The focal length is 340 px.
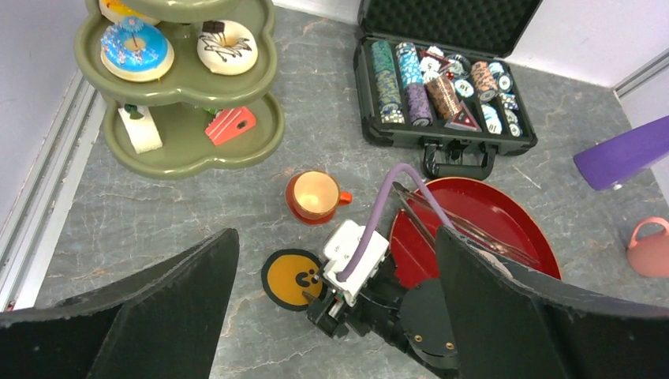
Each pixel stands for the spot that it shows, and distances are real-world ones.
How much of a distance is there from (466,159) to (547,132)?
253mm

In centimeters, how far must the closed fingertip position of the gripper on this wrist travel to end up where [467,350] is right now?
6.7

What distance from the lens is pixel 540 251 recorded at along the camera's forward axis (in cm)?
57.4

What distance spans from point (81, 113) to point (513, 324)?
602 mm

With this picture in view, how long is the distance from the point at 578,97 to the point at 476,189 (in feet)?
1.545

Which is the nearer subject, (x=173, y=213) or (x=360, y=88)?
(x=173, y=213)

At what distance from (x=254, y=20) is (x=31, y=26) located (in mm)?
283

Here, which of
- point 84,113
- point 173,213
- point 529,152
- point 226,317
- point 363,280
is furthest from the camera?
point 529,152

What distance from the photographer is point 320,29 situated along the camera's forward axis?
67.5cm

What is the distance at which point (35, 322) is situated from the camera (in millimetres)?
50

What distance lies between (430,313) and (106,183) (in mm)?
431

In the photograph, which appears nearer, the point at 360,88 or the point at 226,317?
the point at 226,317

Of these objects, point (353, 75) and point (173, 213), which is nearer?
point (173, 213)

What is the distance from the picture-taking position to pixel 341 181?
0.541 meters

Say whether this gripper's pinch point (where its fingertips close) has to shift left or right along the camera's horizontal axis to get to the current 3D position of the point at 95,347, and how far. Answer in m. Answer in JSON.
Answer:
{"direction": "left", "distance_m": 0.043}

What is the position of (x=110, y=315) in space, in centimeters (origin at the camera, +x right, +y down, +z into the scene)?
(-4.4, 2.4, 6.5)

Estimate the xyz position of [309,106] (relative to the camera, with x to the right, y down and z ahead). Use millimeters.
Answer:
(-52, -144, 586)

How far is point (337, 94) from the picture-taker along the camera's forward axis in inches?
24.17

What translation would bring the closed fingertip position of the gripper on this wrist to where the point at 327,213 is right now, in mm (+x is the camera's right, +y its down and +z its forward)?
(-15, 12, 308)

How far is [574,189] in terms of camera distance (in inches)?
26.73

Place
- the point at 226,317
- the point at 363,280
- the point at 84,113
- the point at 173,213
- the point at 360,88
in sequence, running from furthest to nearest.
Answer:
the point at 360,88
the point at 84,113
the point at 173,213
the point at 226,317
the point at 363,280

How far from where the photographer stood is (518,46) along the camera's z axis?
0.789 metres

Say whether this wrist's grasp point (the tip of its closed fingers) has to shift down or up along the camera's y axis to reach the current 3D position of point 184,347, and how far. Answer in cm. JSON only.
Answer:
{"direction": "down", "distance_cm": 2.6}

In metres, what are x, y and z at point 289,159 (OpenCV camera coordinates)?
(-0.079, -0.049, 0.532)

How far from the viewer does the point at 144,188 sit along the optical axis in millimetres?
453

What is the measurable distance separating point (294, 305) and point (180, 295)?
37.0 cm

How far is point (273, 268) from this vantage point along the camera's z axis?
455 mm
